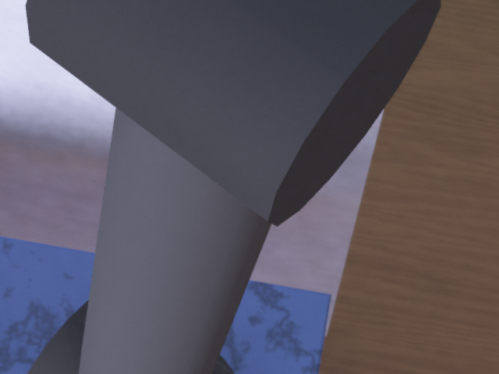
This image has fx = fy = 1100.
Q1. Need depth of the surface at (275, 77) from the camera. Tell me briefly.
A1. Looks like 32.1 cm.

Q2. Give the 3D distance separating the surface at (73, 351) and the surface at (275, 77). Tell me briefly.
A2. Somewhere around 33.5 cm.

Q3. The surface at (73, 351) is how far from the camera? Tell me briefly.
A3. Approximately 61.4 cm.

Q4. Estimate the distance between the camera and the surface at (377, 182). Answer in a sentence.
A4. It's about 147.9 cm away.

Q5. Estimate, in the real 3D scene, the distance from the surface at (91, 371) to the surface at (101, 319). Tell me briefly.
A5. Straight line: 6.4 cm.

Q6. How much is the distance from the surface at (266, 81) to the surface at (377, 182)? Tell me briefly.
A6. 117.0 cm or so.

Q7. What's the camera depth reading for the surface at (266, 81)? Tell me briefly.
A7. 32.2 cm.

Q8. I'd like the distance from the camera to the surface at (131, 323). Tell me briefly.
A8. Around 49.2 cm.

